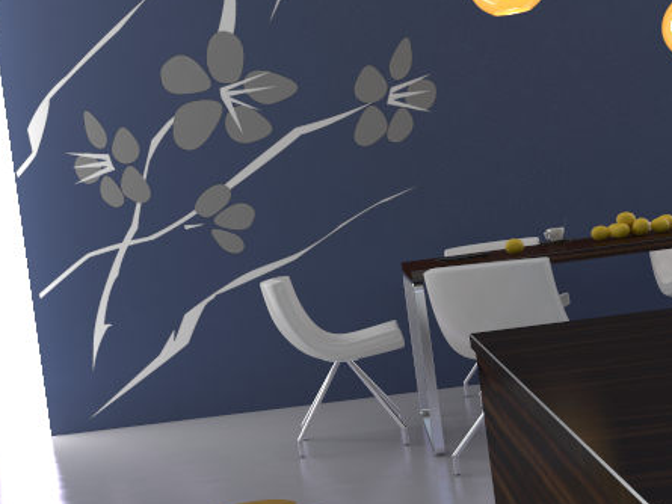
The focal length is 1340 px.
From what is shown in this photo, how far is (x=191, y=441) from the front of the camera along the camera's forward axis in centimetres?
689

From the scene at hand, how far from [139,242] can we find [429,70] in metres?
1.92

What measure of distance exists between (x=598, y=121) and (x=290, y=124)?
1.72 m

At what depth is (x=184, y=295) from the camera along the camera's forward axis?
7716 millimetres

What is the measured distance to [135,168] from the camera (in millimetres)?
7698

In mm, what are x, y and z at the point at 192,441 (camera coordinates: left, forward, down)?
(743, 6883, 982)

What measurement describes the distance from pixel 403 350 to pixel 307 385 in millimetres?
588

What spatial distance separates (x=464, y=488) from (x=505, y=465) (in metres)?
3.36

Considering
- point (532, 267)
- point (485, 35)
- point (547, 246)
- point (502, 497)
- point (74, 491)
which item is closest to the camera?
point (502, 497)

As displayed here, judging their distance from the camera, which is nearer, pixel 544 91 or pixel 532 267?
pixel 532 267

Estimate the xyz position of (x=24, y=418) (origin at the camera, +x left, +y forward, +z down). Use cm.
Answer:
(190, 804, 102)

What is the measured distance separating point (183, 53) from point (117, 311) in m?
1.54

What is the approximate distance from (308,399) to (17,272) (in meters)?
1.94

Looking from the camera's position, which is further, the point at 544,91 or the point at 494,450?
the point at 544,91

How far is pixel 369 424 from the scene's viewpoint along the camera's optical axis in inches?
265

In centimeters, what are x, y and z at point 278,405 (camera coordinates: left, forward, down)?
(33, 772, 89)

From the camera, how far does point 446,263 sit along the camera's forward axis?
5.95m

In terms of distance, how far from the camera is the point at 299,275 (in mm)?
7707

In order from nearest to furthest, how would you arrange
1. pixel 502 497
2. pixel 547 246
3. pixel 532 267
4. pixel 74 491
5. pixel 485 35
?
pixel 502 497 → pixel 532 267 → pixel 74 491 → pixel 547 246 → pixel 485 35

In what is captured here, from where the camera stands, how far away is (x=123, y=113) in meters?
7.69

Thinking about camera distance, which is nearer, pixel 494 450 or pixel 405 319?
pixel 494 450

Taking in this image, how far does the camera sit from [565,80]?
7.66 m

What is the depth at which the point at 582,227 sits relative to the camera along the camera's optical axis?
7.68 m
